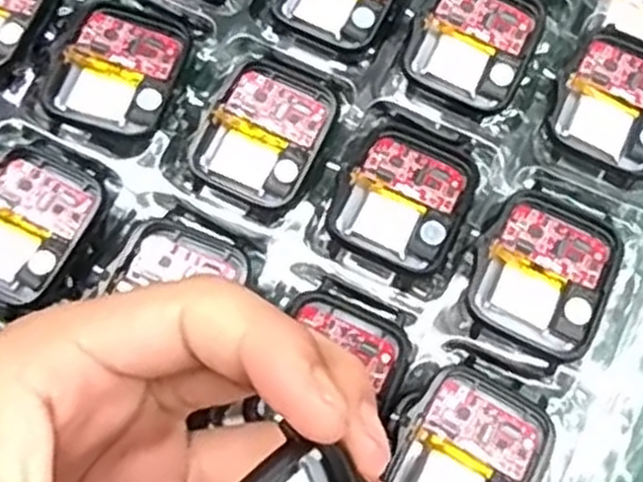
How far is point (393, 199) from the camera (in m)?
0.234
